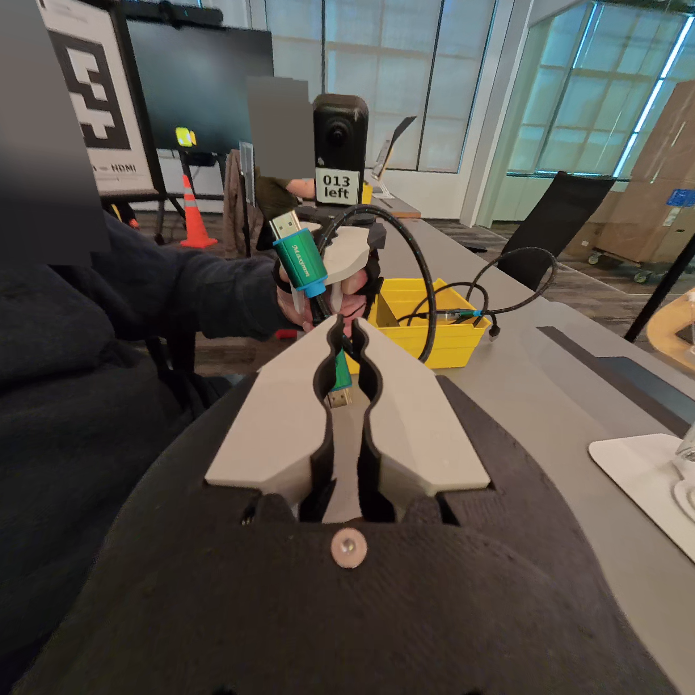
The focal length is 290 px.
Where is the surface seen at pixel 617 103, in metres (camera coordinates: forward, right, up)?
(4.179, 3.868, 3.494)

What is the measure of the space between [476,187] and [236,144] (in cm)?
366.3

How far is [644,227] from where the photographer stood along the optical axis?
113.69 inches

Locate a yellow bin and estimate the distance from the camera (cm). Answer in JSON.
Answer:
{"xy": [443, 340], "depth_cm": 49.9}

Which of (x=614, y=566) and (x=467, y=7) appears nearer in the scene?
(x=614, y=566)

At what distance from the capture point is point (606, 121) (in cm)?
428.5

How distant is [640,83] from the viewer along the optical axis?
4.059 meters

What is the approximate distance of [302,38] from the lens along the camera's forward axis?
3681mm

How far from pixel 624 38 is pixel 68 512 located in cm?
671.2

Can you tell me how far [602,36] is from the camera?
12.463ft

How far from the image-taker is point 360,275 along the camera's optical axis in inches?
8.72

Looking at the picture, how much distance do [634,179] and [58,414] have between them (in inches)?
179.52

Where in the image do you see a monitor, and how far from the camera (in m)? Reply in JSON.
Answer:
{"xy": [199, 86], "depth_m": 2.748}

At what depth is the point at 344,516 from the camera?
0.321m

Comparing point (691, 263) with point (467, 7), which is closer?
point (691, 263)

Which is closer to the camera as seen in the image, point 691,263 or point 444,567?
point 444,567

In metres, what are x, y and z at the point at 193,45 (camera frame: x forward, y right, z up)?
(2.609, -1.378, 2.703)

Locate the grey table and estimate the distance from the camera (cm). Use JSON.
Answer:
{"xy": [526, 395], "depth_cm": 50.3}

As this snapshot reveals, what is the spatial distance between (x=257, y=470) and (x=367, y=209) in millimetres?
195

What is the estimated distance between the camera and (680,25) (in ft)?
12.342
